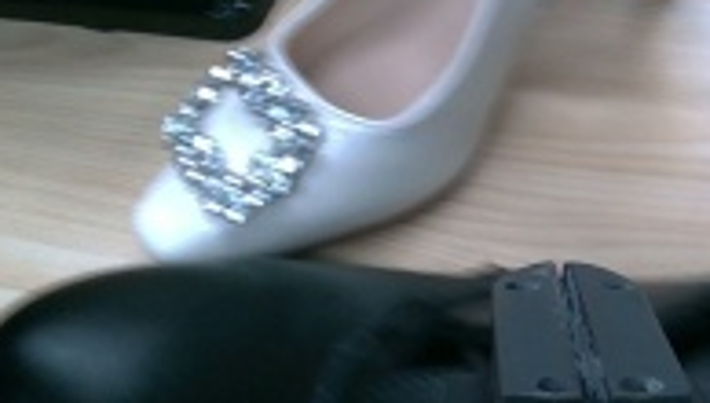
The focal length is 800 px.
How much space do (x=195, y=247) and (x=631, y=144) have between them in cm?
14.1

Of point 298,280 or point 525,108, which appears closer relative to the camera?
point 298,280

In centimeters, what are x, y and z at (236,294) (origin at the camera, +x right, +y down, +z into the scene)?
(-2.6, 2.1, 18.6)

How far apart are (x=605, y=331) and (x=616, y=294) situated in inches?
0.51

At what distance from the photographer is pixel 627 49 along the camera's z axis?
11.05 inches

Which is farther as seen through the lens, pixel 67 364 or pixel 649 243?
pixel 649 243

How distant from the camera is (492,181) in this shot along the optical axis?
0.263 meters

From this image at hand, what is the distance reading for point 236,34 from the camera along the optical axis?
33.3 centimetres

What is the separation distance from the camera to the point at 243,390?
6.70 inches

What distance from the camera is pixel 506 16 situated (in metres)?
0.248

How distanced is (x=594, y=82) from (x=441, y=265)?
0.089 m

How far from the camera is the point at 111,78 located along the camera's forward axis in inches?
13.48

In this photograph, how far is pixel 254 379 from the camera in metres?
0.170

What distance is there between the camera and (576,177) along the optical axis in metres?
0.254

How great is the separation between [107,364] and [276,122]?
0.091 metres

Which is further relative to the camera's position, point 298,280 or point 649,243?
point 649,243

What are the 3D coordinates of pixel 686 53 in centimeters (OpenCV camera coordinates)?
(11.7, -5.3, 27.3)

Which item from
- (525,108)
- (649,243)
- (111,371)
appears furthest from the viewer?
(525,108)

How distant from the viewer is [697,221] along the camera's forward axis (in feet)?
0.763

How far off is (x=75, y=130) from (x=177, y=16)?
5.9 centimetres

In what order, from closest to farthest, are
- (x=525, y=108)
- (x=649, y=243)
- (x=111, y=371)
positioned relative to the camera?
1. (x=111, y=371)
2. (x=649, y=243)
3. (x=525, y=108)

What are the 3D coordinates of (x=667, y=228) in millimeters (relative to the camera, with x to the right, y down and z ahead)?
(96, 8, 234)

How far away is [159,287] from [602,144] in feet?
0.483
